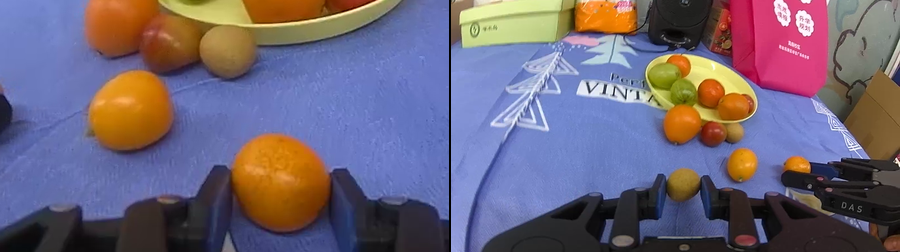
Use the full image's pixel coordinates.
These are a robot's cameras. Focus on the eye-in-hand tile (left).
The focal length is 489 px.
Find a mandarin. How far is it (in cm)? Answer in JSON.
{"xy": [281, 181], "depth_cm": 12.7}
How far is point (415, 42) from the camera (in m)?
0.245
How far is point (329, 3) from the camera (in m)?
0.252
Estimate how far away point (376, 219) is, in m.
0.099
